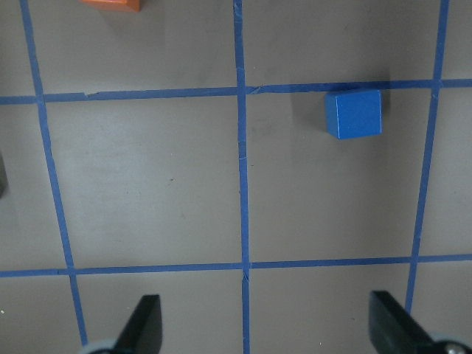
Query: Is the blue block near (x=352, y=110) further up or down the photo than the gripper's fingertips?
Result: Up
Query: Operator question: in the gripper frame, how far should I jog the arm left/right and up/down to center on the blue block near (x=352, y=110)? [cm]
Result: Right: 11.4 centimeters, then up: 11.1 centimeters
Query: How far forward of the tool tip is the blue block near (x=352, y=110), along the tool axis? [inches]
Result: Approx. 8.8 inches
